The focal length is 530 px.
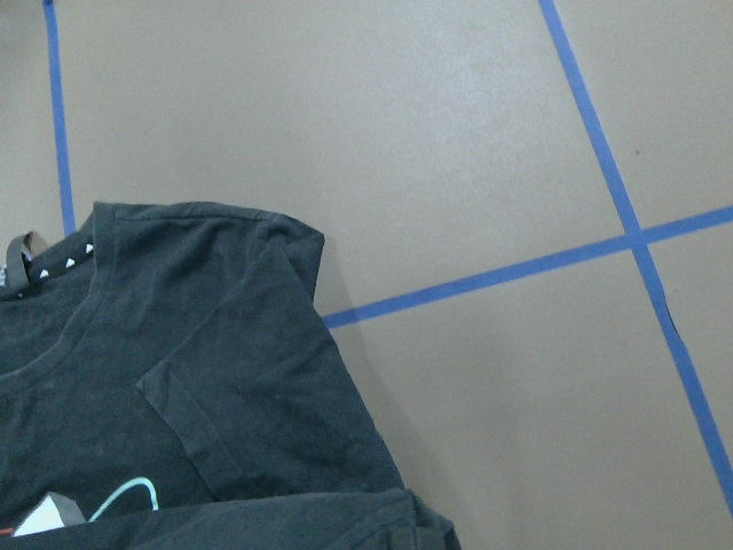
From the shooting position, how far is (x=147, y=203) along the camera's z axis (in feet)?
1.347

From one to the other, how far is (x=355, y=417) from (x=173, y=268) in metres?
0.174

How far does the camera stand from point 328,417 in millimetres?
327

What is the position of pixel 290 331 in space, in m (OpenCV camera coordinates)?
(-0.051, 0.038, 0.349)

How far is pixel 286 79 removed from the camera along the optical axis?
415 millimetres

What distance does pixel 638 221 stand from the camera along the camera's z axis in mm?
345

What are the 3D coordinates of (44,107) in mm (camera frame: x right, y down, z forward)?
(-275, -141, 448)

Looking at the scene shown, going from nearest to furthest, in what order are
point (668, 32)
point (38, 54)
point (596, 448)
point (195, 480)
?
point (596, 448), point (195, 480), point (668, 32), point (38, 54)

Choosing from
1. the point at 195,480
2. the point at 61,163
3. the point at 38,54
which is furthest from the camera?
the point at 38,54

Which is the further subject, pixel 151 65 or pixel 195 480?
pixel 151 65

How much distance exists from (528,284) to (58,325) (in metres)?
0.340

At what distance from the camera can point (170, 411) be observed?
0.359 meters

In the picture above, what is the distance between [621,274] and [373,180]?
0.583 ft

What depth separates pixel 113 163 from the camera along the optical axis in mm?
424

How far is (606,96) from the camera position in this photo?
368 millimetres

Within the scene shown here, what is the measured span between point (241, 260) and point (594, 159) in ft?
0.836

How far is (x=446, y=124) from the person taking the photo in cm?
38.4

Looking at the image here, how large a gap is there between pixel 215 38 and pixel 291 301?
24.1 cm

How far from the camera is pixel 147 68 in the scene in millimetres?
440

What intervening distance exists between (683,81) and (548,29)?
3.94 inches

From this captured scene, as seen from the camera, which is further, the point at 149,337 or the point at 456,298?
the point at 149,337

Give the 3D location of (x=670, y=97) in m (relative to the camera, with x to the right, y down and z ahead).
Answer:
(0.206, -0.120, 0.360)

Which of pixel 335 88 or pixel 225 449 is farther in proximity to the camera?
pixel 335 88
